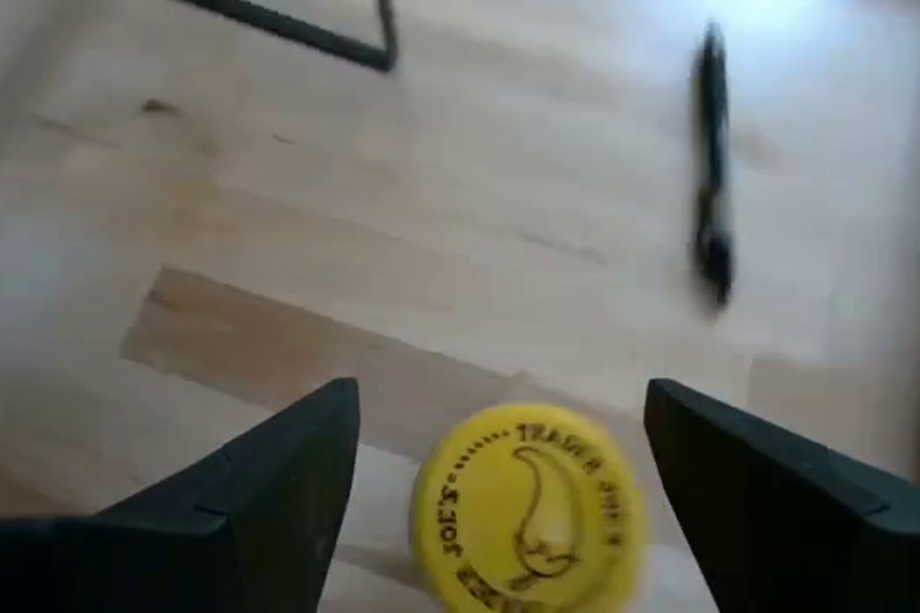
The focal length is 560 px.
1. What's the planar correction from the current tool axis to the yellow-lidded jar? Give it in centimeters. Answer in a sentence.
The end effector points straight at the yellow-lidded jar after shifting 0.5 centimeters to the right and 2.4 centimeters down.
